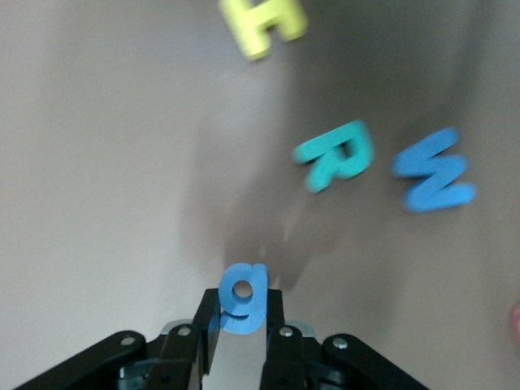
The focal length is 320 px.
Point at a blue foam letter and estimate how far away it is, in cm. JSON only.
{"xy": [434, 194], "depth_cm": 15.9}
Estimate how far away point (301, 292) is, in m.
0.174
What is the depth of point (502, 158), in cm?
16.2
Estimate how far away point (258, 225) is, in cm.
17.1
